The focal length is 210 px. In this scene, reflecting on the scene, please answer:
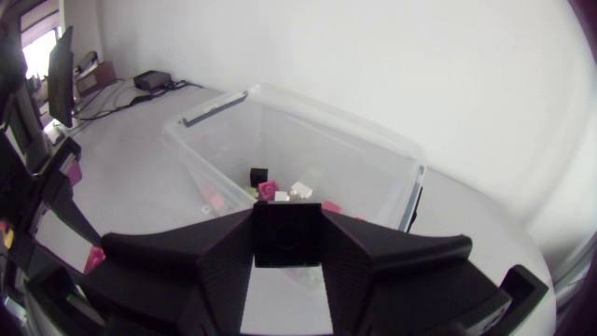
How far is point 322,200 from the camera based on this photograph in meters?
0.364

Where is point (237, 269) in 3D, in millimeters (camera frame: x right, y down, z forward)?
(-19, 40, 67)

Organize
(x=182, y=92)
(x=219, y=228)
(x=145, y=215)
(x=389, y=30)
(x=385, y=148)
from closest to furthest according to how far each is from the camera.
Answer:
(x=219, y=228) → (x=385, y=148) → (x=145, y=215) → (x=389, y=30) → (x=182, y=92)

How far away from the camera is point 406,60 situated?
380 mm

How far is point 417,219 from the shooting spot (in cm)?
34.8

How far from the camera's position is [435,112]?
40.2cm

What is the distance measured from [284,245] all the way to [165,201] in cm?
35.5

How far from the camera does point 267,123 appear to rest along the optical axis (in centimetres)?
35.6

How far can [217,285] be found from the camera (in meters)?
0.049

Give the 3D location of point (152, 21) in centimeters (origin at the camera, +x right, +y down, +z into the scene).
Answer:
(-68.1, -67.0, 72.5)

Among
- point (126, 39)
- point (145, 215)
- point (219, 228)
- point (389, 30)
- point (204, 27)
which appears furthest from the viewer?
point (126, 39)

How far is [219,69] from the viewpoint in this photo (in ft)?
2.261

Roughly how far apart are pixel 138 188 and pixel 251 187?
0.835ft

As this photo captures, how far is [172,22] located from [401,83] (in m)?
0.900

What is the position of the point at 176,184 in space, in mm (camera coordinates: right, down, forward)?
(-232, 55, 389)

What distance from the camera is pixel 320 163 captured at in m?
0.330

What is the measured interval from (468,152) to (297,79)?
50.1 centimetres

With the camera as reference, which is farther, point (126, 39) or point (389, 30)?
point (126, 39)

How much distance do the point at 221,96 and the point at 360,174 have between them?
0.781 feet

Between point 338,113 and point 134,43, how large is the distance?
1362mm

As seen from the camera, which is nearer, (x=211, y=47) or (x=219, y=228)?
(x=219, y=228)

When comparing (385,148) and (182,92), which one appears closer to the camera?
(385,148)

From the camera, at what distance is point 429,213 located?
1.178 feet
